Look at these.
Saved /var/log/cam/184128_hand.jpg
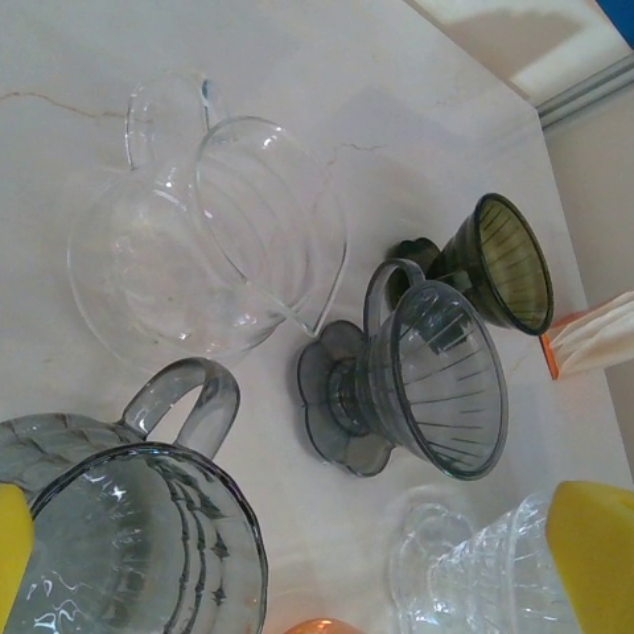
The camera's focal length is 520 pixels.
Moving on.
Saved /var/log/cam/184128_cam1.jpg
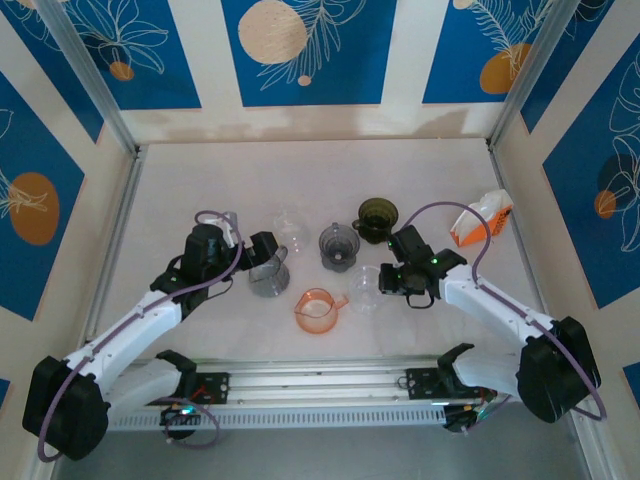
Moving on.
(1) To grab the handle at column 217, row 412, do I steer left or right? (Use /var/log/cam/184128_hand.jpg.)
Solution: Left.
